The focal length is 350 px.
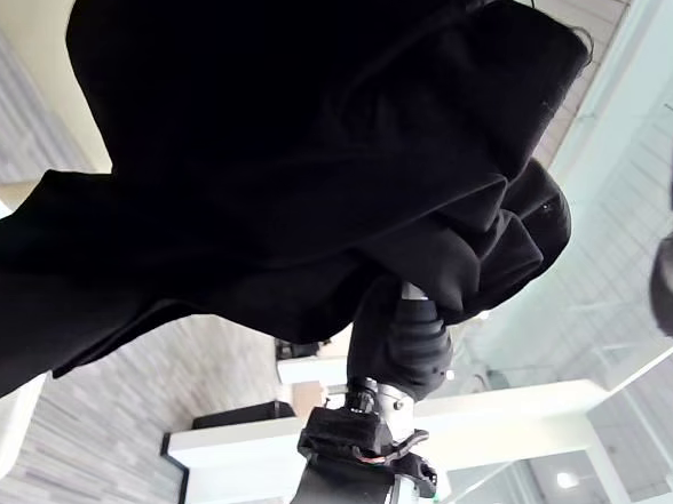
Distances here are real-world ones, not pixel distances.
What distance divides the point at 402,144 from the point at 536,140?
0.140 feet

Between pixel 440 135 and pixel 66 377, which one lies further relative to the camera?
pixel 66 377

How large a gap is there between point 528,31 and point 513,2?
12 mm

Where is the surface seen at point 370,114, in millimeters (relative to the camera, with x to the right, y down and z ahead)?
(10, -41, 105)

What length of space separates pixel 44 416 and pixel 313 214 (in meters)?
1.582

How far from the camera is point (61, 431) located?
50.16 inches

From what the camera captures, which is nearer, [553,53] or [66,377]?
[553,53]

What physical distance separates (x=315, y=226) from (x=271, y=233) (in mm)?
15

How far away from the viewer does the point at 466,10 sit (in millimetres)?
93

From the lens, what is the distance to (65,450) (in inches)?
50.62

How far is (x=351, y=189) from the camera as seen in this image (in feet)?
0.370

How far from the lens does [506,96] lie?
0.105 m

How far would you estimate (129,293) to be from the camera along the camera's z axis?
0.190 meters

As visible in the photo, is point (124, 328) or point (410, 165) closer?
point (410, 165)

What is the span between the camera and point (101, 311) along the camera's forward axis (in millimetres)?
188

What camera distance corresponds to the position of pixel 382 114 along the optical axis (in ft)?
0.348

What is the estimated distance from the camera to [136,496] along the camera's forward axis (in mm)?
1764

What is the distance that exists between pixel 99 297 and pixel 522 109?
212mm

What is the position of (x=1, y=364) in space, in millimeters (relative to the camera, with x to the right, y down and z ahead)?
(-177, 59, 185)

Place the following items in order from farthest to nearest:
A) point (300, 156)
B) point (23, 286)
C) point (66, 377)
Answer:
point (66, 377) > point (23, 286) > point (300, 156)

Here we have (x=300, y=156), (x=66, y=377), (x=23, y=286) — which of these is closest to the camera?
(x=300, y=156)

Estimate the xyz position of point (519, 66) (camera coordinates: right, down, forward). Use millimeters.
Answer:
(54, -55, 104)
